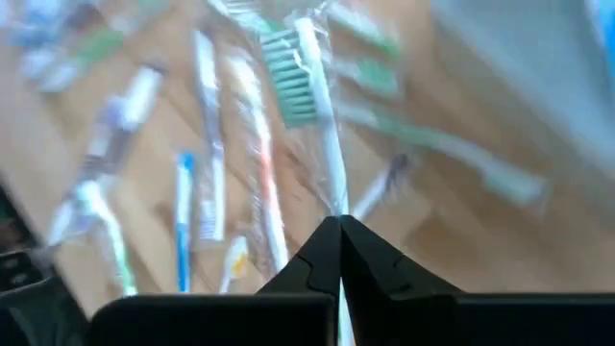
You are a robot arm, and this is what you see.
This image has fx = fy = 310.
Question: Report the depth value at the green-bristled toothbrush at (307, 78).
Answer: 9.3in

Question: Say the depth of the point at (120, 305).
Answer: 1.3in

Question: The point at (232, 175) or the point at (453, 116): which one is farther away from the camera?
Answer: The point at (232, 175)

Question: Do you think the point at (426, 164) or the point at (333, 236) is closer to the camera?
Answer: The point at (333, 236)

Question: How far is the point at (333, 236) away from the point at (232, 175)?
Answer: 7.4in

Question: The point at (120, 305) and the green-bristled toothbrush at (307, 78): distance?
Answer: 8.7in

